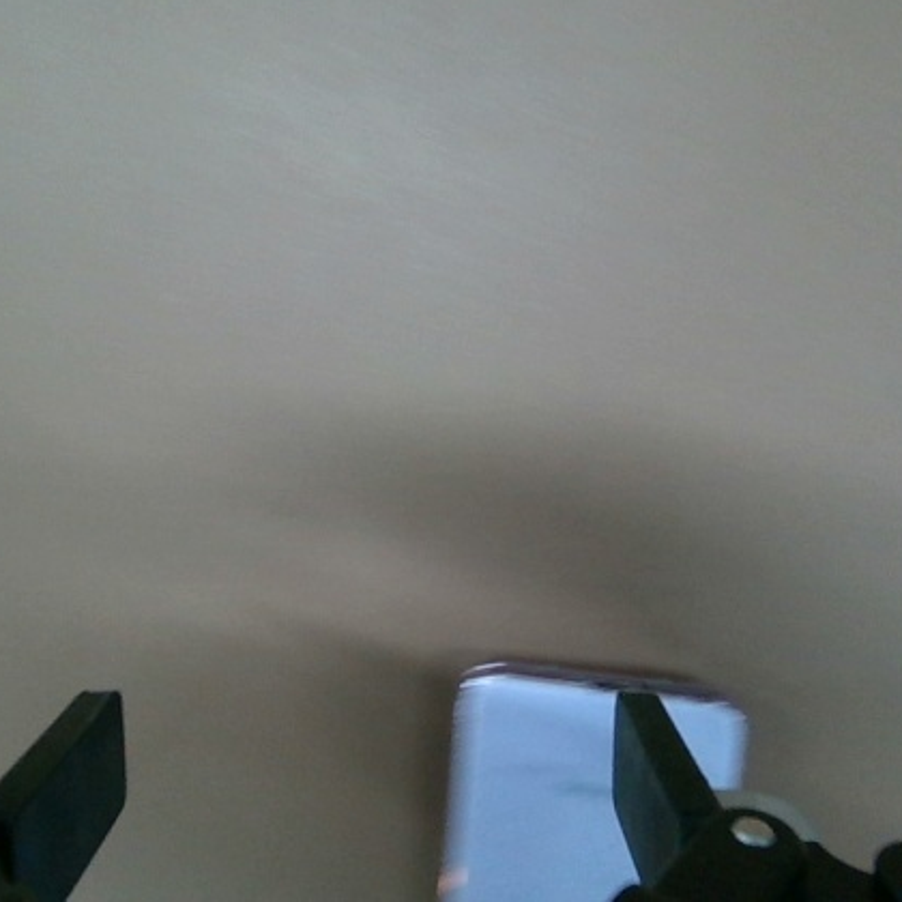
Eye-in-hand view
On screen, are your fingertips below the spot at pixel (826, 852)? no
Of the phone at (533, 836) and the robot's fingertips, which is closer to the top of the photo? the robot's fingertips
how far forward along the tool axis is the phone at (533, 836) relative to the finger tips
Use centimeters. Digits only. 6.0
